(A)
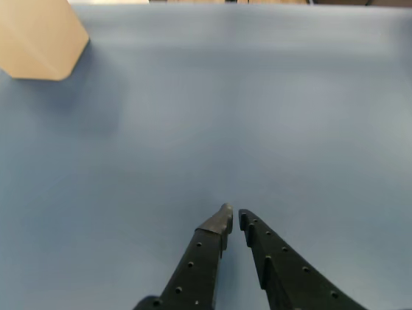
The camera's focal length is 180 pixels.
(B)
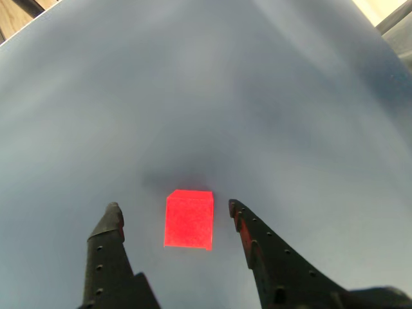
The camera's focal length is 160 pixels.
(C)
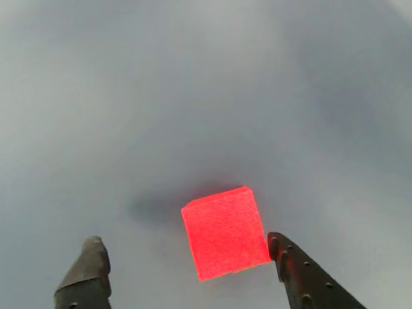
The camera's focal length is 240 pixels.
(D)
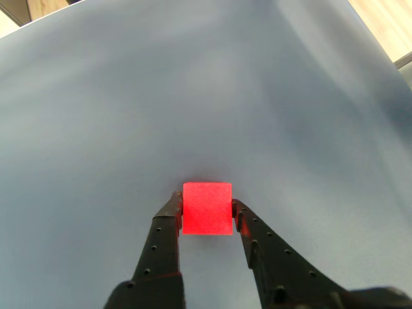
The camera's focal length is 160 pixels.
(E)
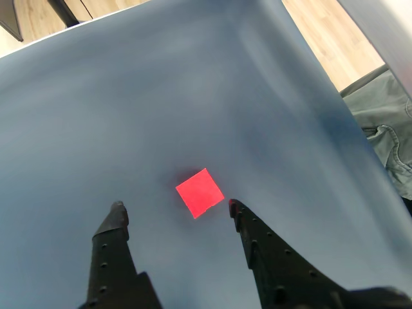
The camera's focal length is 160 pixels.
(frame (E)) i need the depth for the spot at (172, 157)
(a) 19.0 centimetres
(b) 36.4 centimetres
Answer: (a)
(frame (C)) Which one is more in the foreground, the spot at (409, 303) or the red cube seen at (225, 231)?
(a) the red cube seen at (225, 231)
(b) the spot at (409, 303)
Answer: (a)
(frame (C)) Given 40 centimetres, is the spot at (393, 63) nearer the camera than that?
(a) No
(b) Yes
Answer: (b)
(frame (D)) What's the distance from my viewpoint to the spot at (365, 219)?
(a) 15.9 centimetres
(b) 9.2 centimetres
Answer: (a)
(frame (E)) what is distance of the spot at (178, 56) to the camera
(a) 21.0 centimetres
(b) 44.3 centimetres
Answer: (a)
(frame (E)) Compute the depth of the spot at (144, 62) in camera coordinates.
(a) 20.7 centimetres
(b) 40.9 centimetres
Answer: (a)
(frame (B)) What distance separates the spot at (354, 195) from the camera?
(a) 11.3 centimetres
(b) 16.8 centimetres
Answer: (b)
